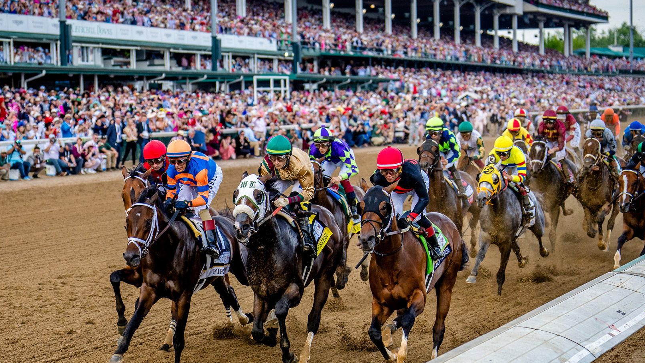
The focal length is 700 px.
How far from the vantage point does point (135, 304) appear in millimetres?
7885

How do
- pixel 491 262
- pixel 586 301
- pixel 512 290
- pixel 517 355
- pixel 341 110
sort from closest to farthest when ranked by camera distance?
pixel 517 355 → pixel 586 301 → pixel 512 290 → pixel 491 262 → pixel 341 110

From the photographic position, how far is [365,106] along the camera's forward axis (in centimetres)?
2847

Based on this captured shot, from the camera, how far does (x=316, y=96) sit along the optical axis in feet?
98.4

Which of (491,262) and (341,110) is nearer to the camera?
(491,262)

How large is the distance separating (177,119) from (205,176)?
14303mm

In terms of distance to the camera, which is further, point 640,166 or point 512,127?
point 512,127

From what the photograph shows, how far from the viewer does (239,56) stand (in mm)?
33317

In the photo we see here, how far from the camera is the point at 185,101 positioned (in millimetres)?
23620

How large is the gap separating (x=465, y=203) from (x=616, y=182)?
9.04 feet

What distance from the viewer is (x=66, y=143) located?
57.5ft

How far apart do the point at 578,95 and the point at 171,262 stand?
49.4m

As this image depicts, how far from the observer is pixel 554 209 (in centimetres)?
1136

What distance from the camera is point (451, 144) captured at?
995 cm

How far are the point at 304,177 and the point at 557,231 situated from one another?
754cm

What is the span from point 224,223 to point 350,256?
381 centimetres

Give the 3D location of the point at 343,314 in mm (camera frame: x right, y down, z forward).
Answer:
(237, 1485, 7857)

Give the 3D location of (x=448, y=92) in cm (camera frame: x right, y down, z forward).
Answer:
(700, -495, 3915)

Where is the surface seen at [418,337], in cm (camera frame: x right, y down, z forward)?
(96, 156, 699)

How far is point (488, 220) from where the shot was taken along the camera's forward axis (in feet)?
29.1

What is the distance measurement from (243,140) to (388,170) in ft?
52.4

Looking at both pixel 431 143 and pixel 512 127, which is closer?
pixel 431 143

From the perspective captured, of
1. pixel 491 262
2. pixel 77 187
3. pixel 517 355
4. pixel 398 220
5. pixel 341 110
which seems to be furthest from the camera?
pixel 341 110
